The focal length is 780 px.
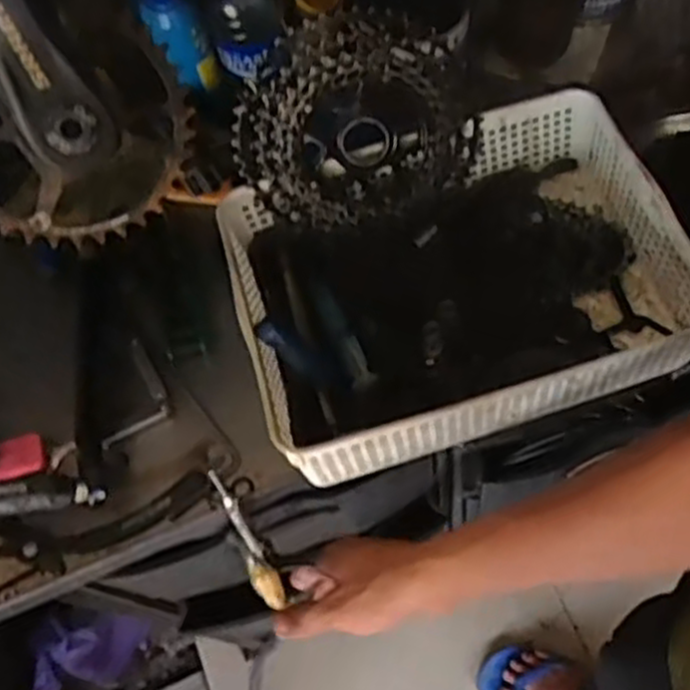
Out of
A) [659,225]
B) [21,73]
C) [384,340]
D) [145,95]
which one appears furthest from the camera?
[384,340]

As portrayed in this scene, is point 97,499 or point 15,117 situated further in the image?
point 97,499

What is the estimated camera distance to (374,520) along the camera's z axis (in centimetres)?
83.4

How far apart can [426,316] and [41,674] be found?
82.2 cm

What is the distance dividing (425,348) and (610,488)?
0.209 meters

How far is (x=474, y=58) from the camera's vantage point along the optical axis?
2.519 feet

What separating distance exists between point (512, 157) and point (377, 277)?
168 millimetres

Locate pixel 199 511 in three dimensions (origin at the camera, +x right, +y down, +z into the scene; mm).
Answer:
(-106, 124, 612)

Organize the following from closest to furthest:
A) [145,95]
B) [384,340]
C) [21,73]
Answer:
[21,73]
[145,95]
[384,340]

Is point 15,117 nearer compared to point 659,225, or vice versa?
point 15,117

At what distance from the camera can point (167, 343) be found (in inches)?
26.52

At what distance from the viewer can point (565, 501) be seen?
1.568 feet

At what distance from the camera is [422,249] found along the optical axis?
66.6cm

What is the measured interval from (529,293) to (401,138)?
0.164 m

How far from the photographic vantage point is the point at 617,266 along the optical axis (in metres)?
0.621

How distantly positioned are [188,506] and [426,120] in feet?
1.153

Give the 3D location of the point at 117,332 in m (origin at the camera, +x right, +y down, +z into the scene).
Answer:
(-0.184, -0.012, 0.675)

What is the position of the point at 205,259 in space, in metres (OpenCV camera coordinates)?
(-0.116, -0.074, 0.692)

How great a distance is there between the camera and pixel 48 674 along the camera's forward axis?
3.739ft

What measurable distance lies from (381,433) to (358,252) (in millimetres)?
197

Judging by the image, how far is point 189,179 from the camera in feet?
1.681

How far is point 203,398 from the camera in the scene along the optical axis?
0.658 metres

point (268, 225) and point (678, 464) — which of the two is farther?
point (268, 225)
